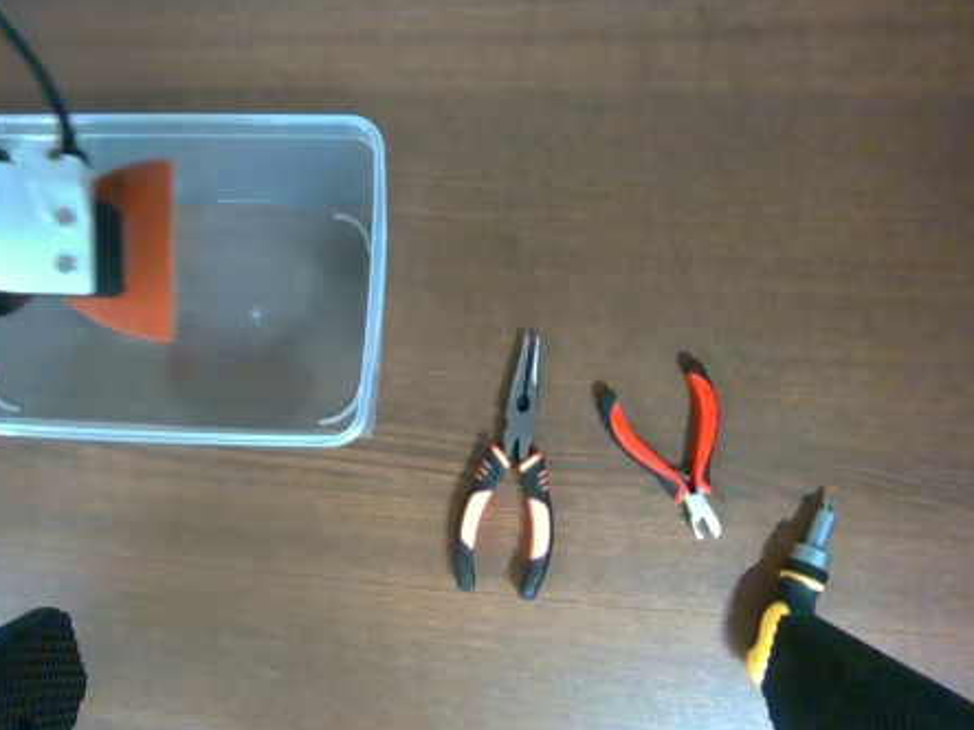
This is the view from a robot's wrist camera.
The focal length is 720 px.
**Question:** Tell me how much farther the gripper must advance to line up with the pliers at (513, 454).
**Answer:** 32.9 cm.

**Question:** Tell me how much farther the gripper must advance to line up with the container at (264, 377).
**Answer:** 37.4 cm.

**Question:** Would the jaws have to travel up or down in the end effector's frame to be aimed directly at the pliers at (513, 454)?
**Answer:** Down.

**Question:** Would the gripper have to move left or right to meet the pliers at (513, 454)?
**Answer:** Right.

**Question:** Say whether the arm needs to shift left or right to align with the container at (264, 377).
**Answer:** Left.

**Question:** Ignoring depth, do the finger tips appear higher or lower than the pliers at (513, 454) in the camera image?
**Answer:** Lower.

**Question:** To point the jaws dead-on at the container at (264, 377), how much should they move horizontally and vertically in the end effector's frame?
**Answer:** Left 11.0 cm, then down 12.5 cm.

